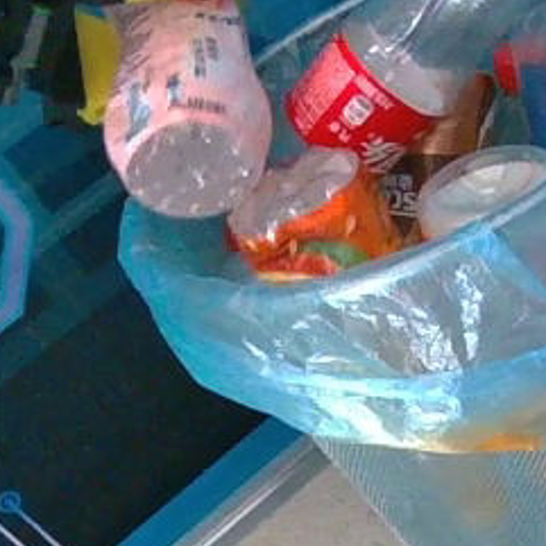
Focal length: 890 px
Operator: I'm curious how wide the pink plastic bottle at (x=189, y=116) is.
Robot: 6.8 cm
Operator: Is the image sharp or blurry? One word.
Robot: Blurry
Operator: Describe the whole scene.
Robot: A mesh bin lined with a translucent blue plastic bag is filled with discarded drink containers, including bottles with red and orange labels and a clear plastic cup. A pinkish bottle is at the bag's rim on the left. Beside the bin is a dark surface with blue patterns and a blue edge.
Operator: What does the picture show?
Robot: It shows used plastic bottles and a cup in a bin lined with a blue plastic bag, next to a dark, blue-patterned surface.
